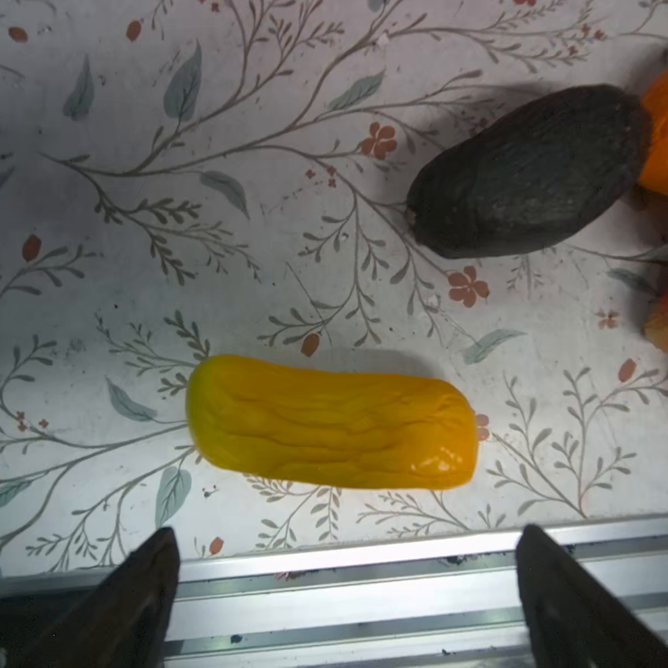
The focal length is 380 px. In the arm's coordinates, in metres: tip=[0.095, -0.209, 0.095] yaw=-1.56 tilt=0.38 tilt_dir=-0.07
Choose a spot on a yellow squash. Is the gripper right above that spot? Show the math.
Yellow squash: at (329, 425)
Where the gripper would land: (338, 470)
Offset right in the image ≈ -0.004 m
Offset up in the image ≈ 0.015 m
Image right, in the arm's axes = (cos(yaw), sin(yaw)) = (cos(-1.56), sin(-1.56)) = (0.011, -1.000)
Image up, in the arm's axes = (-sin(yaw), cos(yaw)) = (1.000, 0.011)
Move = offset right × image right + offset up × image up = -0.004 × (0.011, -1.000) + 0.015 × (1.000, 0.011) = (0.015, 0.004) m
New position = tip + move = (0.095, -0.209) + (0.015, 0.004) = (0.110, -0.205) m
Distance to move = √(0.015² + 0.004²) = 0.016 m
Lined up (within 0.02 m)? 0.016 < 0.02, so yes
